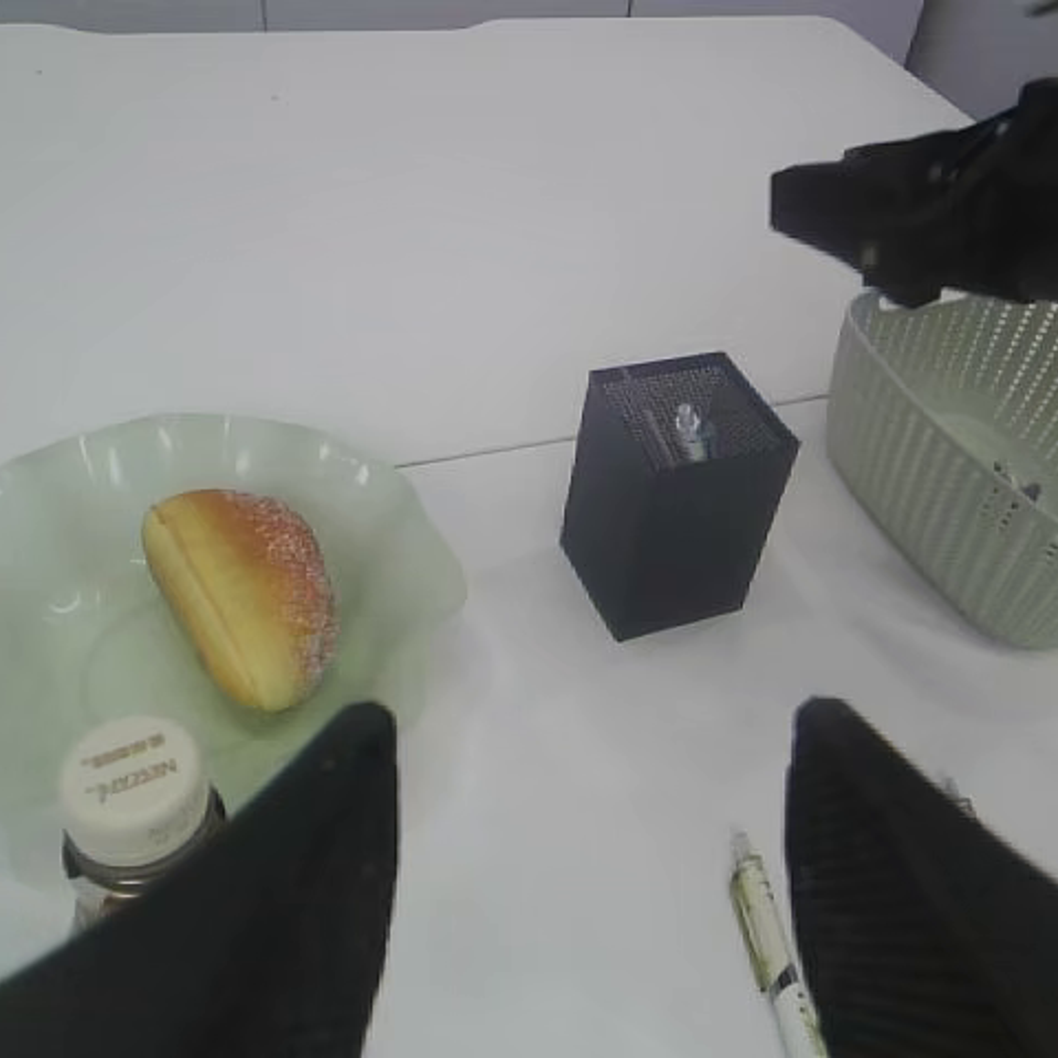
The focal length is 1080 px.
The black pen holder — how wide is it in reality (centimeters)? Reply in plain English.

Edge to edge, the black pen holder spans 9.4 cm.

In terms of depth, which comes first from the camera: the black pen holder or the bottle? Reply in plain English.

From the camera's viewpoint, the closer of the black pen holder and the bottle is the bottle.

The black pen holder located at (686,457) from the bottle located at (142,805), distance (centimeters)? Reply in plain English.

The black pen holder located at (686,457) and the bottle located at (142,805) sit about 26.2 cm from each other.

